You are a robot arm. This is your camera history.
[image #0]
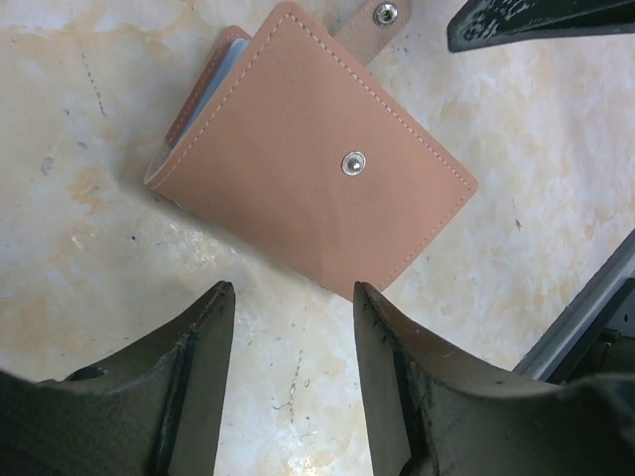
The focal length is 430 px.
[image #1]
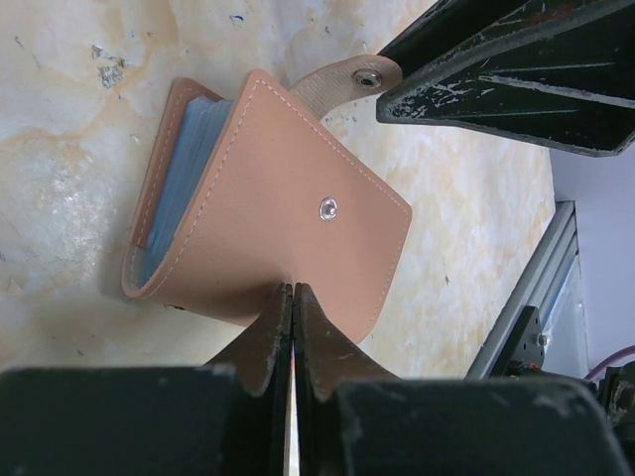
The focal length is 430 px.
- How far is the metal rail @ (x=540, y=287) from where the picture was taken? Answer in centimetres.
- Roughly 46.7 centimetres
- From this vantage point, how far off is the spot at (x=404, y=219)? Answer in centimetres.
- Roughly 19.3 centimetres
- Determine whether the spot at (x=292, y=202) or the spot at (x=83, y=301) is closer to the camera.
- The spot at (x=83, y=301)
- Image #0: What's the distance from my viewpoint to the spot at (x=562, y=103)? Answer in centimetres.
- Roughly 33.3 centimetres
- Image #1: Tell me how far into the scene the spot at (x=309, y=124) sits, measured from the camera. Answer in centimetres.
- Roughly 14.5 centimetres
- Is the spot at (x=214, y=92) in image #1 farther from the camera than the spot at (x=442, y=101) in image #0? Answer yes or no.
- No
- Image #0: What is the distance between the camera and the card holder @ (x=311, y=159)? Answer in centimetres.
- Roughly 14.7 centimetres
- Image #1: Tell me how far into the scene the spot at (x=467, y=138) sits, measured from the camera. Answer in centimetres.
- Roughly 32.1 centimetres
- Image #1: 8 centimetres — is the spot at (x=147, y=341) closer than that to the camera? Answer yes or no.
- No
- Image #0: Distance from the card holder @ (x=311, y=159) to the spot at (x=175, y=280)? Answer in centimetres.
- Roughly 6.9 centimetres
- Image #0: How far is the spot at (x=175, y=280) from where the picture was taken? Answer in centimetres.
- Roughly 16.0 centimetres
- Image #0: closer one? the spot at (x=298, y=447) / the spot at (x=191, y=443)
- The spot at (x=191, y=443)
